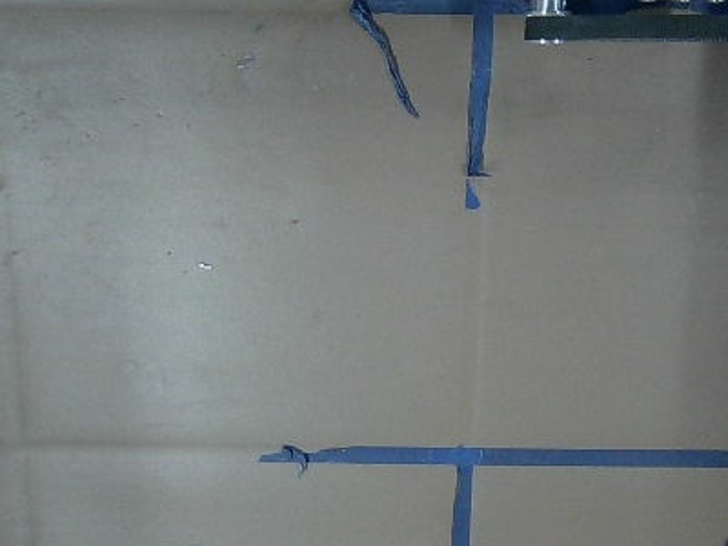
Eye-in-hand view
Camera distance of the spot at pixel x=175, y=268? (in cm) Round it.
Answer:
~45 cm
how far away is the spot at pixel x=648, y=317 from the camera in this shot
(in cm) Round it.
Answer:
~45 cm
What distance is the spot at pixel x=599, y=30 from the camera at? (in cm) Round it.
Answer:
~37 cm
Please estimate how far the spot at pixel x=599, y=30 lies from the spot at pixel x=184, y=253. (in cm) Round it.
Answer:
~23 cm
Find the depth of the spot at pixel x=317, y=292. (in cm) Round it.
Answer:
~45 cm
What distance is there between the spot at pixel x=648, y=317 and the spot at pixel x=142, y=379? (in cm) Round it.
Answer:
~28 cm
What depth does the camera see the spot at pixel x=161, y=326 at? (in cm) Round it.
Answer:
~46 cm
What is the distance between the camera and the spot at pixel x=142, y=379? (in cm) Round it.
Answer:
~47 cm
